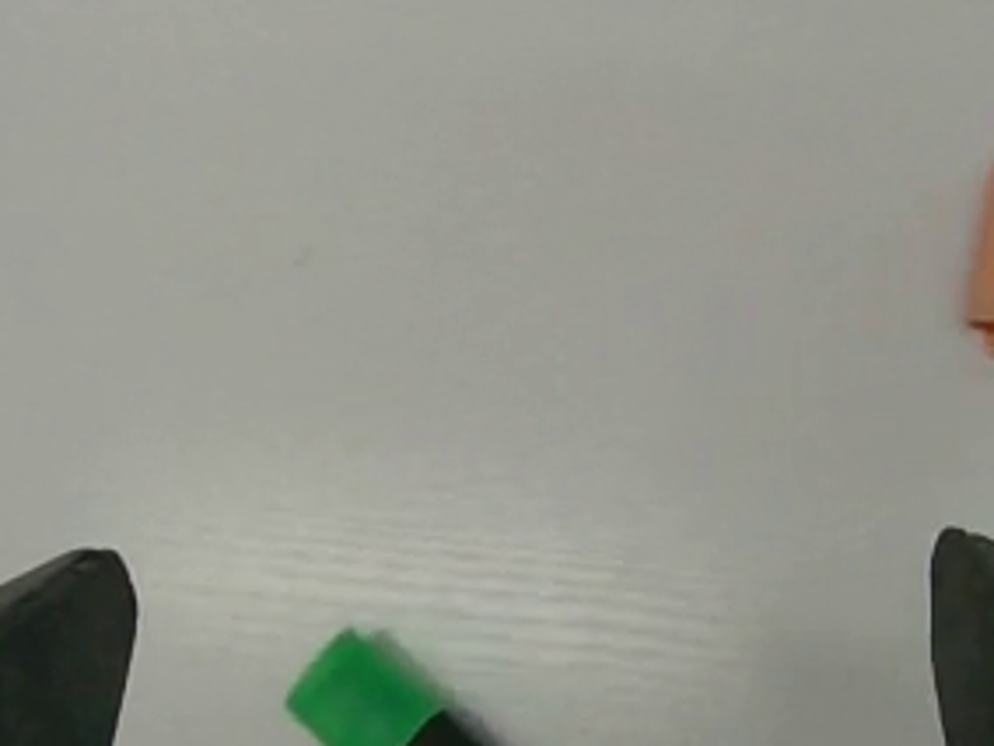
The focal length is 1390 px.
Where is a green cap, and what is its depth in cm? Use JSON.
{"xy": [362, 698], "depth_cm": 33.1}
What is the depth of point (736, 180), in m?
0.34
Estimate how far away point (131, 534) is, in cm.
37.6
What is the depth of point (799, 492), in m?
0.33
